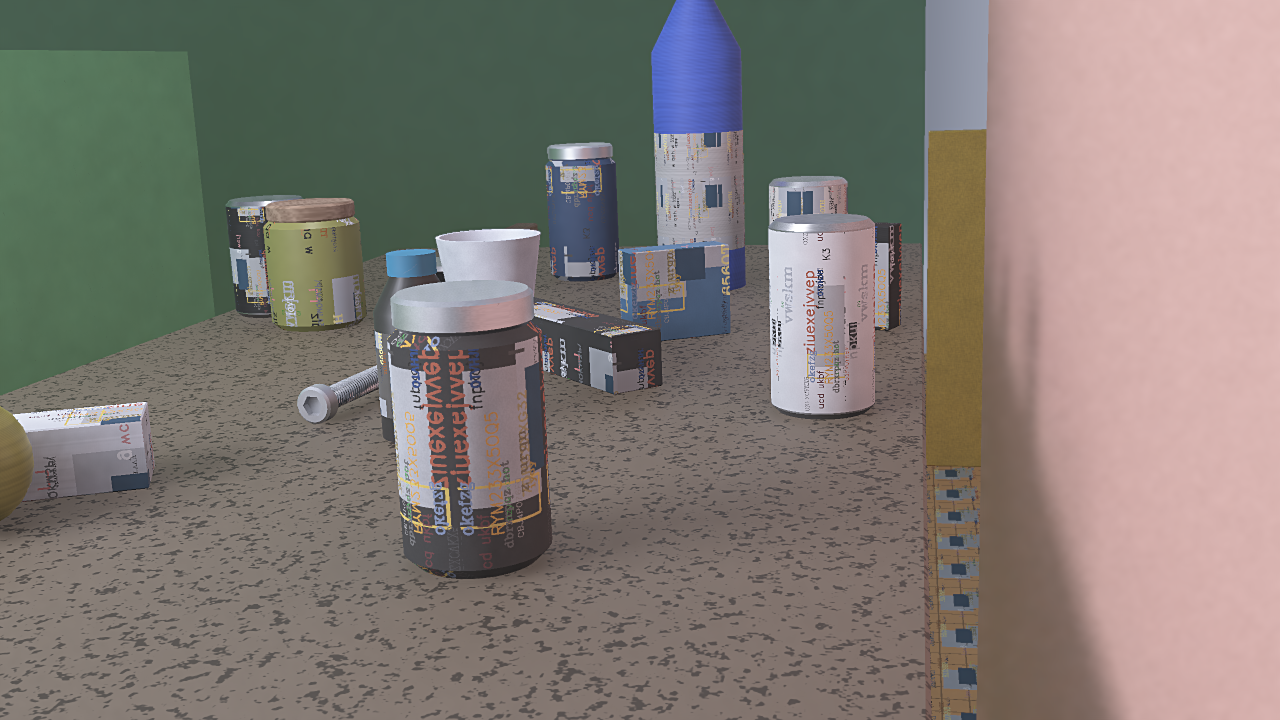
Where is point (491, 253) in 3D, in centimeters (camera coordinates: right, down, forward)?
(-12.1, -8.7, 109.9)

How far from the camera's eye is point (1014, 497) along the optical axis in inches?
43.49

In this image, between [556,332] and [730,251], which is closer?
[556,332]

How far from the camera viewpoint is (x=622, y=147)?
4.529m

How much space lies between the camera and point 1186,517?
404mm

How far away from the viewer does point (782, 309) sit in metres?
0.833

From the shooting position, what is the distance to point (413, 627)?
1.789 ft

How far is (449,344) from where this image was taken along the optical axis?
569mm

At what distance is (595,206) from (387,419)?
62.4 cm

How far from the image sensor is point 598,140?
4.446m

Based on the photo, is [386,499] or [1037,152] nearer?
[386,499]

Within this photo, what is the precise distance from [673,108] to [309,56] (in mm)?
2594

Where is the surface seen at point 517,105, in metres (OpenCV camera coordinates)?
(-0.381, -0.791, 4.183)

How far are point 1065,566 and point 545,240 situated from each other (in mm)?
3680

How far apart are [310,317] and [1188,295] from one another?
0.908 metres

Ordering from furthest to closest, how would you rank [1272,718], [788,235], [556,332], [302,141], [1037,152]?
[302,141] → [556,332] → [1037,152] → [788,235] → [1272,718]

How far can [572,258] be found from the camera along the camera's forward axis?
4.645 feet
